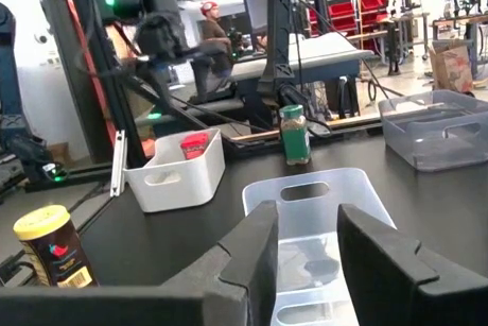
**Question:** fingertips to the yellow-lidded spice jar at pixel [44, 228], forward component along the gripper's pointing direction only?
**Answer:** 19.9 centimeters

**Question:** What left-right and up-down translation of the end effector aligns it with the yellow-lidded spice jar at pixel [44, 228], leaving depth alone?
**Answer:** Left by 24.3 centimeters; down by 13.2 centimeters

